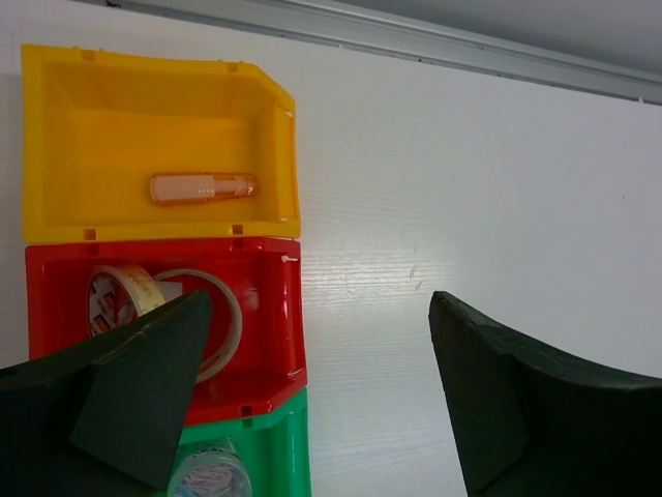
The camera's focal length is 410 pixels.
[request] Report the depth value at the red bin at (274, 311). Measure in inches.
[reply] Depth: 12.8 inches.
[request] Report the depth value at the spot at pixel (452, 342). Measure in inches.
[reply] Depth: 4.8 inches.
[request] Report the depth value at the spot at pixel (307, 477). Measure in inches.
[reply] Depth: 13.0 inches.
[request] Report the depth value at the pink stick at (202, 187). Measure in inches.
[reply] Depth: 12.7 inches.
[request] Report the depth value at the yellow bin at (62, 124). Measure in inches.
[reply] Depth: 11.3 inches.
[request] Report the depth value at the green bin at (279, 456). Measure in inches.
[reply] Depth: 12.8 inches.
